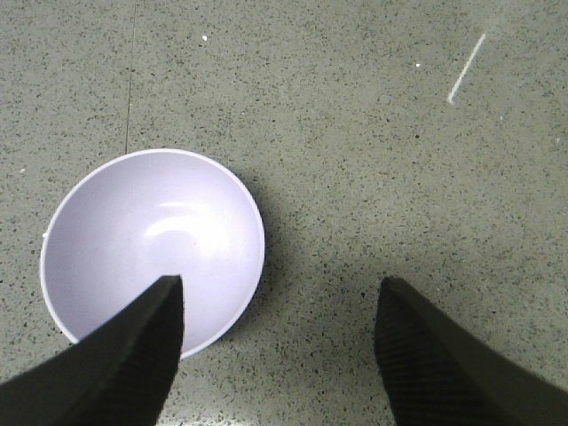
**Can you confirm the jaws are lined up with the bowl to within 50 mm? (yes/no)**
No

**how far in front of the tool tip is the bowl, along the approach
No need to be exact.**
183 mm

